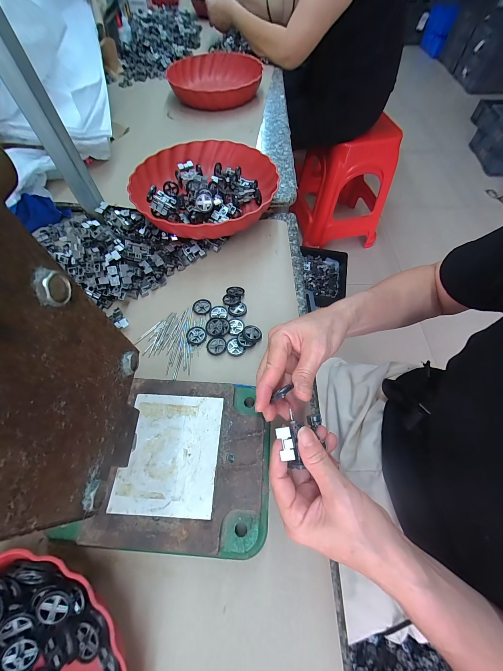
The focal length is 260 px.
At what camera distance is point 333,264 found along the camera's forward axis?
4.245 feet

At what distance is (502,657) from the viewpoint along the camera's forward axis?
0.589ft

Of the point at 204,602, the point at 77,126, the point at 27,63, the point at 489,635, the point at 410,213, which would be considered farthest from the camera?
the point at 410,213

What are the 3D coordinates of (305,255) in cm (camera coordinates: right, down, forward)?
(26.2, -38.8, 124.8)

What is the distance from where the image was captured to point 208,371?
0.343 m

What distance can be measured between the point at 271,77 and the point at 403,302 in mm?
769

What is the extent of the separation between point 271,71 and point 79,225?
2.347 ft

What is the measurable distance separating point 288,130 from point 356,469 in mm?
696

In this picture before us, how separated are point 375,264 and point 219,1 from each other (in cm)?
127.3

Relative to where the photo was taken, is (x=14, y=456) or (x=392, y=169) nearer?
(x=14, y=456)

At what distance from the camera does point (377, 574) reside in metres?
0.182

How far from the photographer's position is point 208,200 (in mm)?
386

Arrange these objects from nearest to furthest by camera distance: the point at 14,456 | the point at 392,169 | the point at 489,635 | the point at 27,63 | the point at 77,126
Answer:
1. the point at 14,456
2. the point at 489,635
3. the point at 27,63
4. the point at 77,126
5. the point at 392,169

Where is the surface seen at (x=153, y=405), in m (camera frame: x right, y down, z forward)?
(-0.103, 0.073, 0.272)

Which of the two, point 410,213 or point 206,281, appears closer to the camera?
point 206,281

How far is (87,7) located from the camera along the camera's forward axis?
56.1 centimetres

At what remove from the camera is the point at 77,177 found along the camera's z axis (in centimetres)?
41.2

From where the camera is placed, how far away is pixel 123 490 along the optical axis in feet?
0.775

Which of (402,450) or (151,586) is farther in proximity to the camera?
(402,450)

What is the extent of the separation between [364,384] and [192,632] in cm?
37.1

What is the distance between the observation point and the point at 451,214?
1.569 m

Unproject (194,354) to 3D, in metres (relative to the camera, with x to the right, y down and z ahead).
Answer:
(-0.079, 0.027, 0.354)

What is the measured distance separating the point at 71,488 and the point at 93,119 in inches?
24.63
